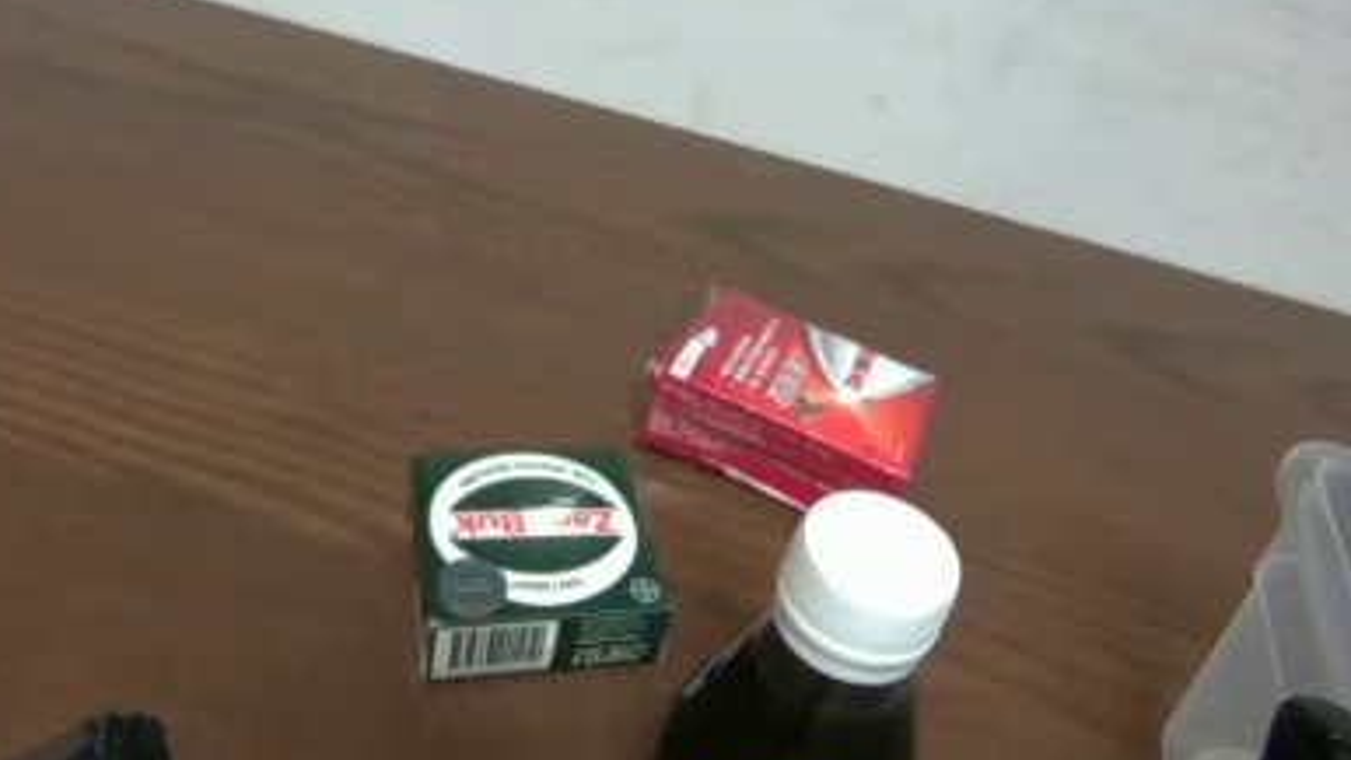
Is the green Zam-Buk box's width under 0.04m?
no

Planning a pinch grasp: is the white cap narrower than the 0.05m finger gap?
yes

How far off is the green Zam-Buk box from whoever took this picture (m)?
0.286m from the camera.

Say how far the white cap at (873, 569) is from the green Zam-Buk box at (547, 600). (Unit: m)
They're about 0.116m apart.

